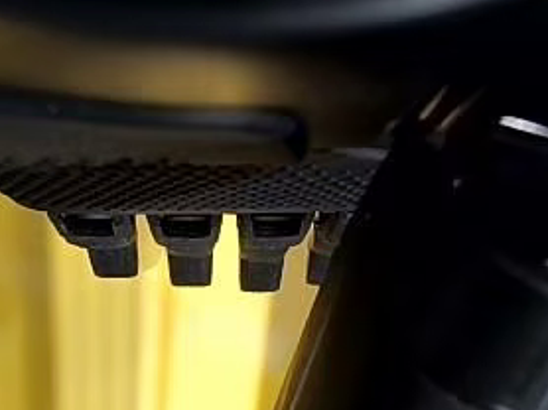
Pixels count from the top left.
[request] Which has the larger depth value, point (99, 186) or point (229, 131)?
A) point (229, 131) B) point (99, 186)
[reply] B
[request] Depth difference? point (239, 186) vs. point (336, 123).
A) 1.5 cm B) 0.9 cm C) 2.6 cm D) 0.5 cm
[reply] C
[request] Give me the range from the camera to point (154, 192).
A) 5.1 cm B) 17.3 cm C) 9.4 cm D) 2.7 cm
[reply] C
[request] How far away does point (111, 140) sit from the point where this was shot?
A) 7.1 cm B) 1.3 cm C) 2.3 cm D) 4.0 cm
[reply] A
